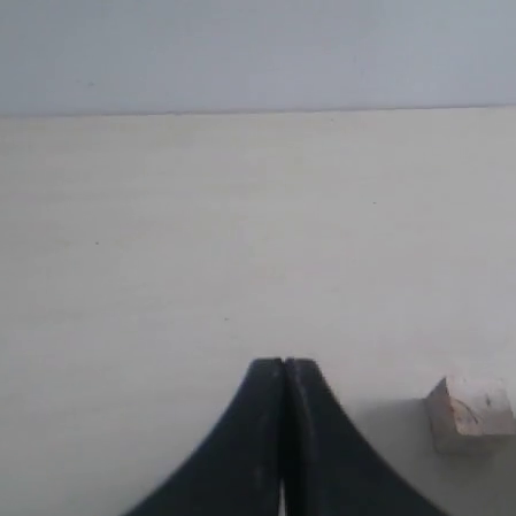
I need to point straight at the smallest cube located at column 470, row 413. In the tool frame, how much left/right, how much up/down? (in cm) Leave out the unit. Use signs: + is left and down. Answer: -11.7, 15.0
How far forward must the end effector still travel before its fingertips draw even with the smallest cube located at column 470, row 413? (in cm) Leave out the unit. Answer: 20.0
